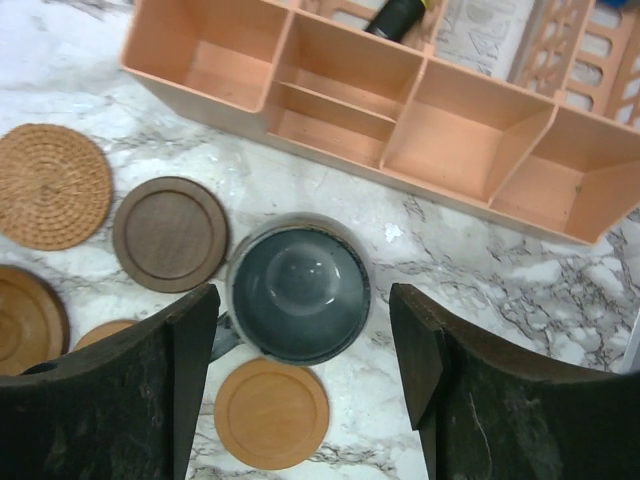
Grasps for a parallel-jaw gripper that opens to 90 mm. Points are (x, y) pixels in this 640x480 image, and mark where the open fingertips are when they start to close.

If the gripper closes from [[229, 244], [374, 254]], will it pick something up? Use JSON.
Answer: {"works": true}

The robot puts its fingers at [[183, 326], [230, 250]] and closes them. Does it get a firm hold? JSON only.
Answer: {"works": false, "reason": "finger_hits_object"}

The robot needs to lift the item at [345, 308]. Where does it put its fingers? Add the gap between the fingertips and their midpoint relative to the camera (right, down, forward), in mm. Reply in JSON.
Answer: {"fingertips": [[228, 317], [372, 319]], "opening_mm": 90, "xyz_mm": [-13, 48, 247]}

